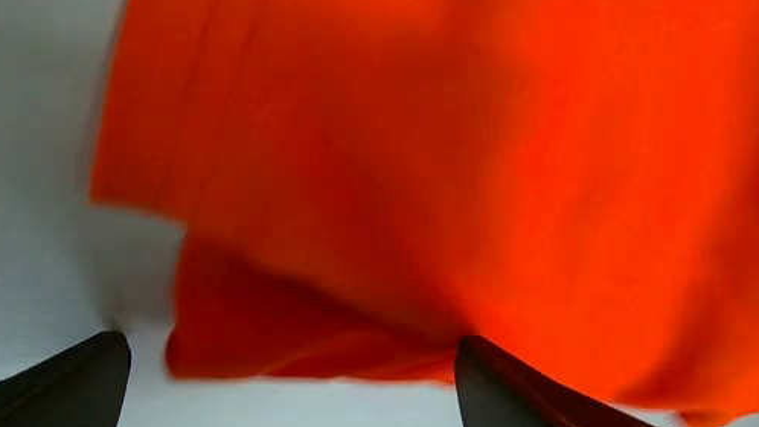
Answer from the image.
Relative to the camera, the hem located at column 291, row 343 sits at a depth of 5.9 inches.
